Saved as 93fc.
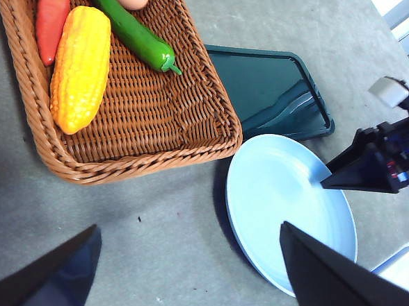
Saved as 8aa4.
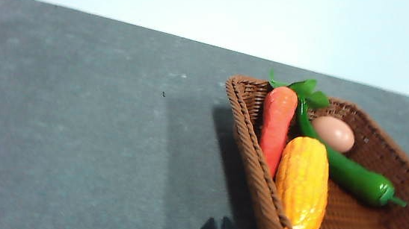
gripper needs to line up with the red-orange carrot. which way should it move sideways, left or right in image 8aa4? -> Right.
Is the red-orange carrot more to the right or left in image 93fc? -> Left.
